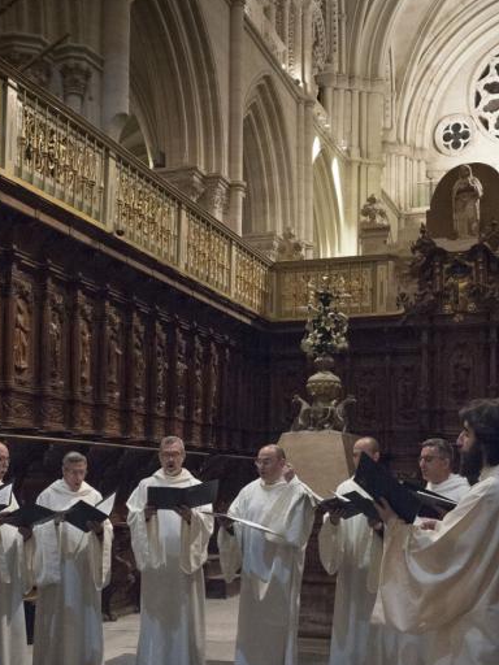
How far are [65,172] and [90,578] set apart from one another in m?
5.23

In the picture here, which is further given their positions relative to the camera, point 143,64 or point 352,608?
point 143,64

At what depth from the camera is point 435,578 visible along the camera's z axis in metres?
4.16

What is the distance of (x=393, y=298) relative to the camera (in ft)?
59.3

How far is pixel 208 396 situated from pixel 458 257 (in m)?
4.91

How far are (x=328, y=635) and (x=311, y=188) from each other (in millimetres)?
18056

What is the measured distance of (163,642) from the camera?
7391 millimetres

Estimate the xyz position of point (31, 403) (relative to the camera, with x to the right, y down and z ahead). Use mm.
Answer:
(-2192, 709, 10341)

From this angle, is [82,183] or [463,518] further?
[82,183]

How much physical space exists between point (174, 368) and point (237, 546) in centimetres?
671

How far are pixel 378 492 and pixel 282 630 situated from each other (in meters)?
2.78

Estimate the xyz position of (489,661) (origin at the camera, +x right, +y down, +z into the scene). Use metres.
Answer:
(0.96, 1.31, 4.11)

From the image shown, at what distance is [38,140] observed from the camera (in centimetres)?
1069

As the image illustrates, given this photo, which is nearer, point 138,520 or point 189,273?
point 138,520

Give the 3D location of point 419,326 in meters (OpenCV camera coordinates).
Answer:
(2.80, -0.08, 17.49)

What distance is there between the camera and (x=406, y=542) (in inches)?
174

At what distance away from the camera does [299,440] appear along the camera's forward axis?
36.2 ft

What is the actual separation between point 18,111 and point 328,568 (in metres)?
5.62

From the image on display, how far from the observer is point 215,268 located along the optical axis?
622 inches

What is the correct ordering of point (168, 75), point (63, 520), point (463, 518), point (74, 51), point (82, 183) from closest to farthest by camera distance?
point (463, 518) → point (63, 520) → point (82, 183) → point (74, 51) → point (168, 75)

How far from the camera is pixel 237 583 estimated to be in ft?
43.9

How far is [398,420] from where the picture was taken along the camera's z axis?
17.4m

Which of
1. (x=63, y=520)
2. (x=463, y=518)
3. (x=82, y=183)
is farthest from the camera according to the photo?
(x=82, y=183)
